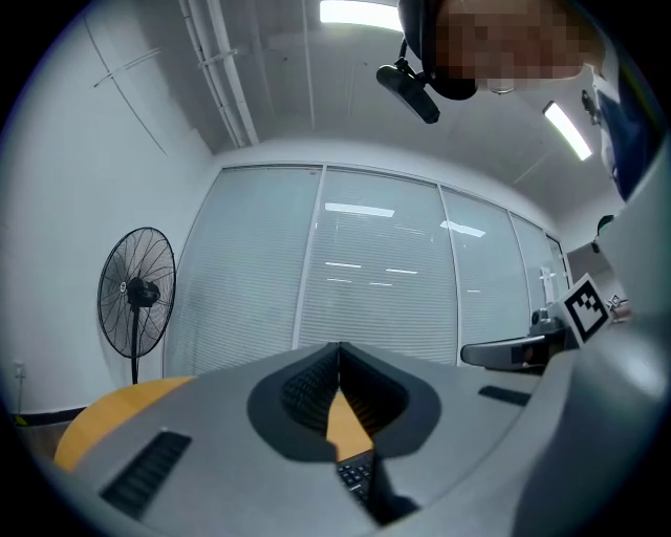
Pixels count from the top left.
point-to-point distance the surface at (411, 177)–the surface at (275, 163): 1193 mm
distance camera to the surface at (240, 350): 807 mm
depth at the surface at (250, 211): 1066 mm
the surface at (319, 143) depth value: 1283 mm
the surface at (411, 177) range from camera: 1194 mm
sensor-to-surface at (275, 163) distance: 1178 mm
Distance (the surface at (250, 211), the surface at (275, 143)): 849 mm
